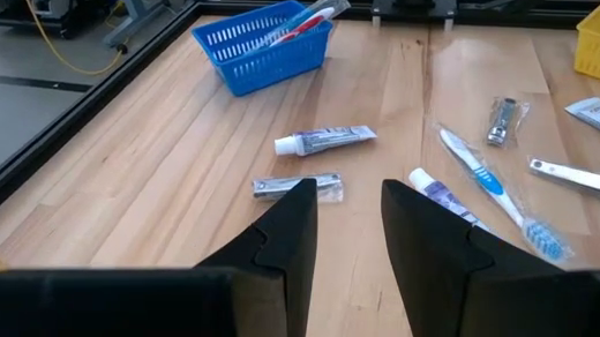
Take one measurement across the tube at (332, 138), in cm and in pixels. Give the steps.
Physical size ≈ 10.1 cm
Endpoints: (274, 148), (372, 132)
Size in the image = √((372 - 274)² + (148 - 132)²) = 99 px
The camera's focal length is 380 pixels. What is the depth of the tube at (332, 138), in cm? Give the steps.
Distance = focal length · physical size / size in the image = 380 · 10.1 / 99 = 38.8 cm
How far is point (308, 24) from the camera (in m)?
0.465
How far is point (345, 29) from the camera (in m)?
0.573
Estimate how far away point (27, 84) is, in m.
2.115
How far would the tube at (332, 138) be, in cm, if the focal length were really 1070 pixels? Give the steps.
Distance = focal length · physical size / size in the image = 1070 · 10.1 / 99 = 109.2 cm
